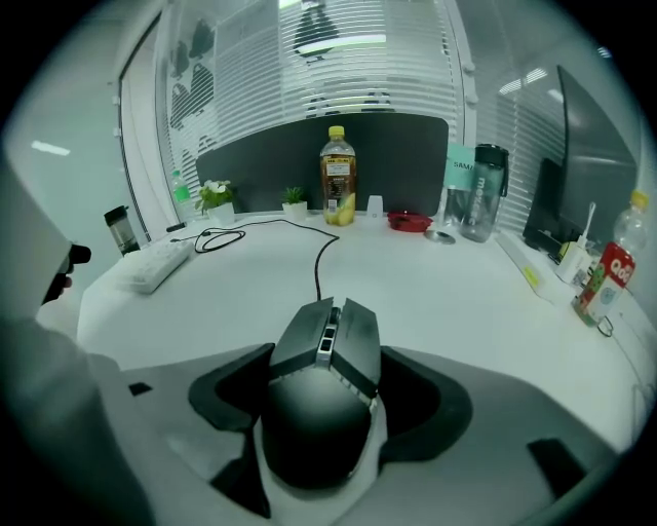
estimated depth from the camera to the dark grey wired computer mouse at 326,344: 9 cm
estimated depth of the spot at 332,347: 9 cm
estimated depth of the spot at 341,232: 31 cm
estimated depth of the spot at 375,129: 27 cm
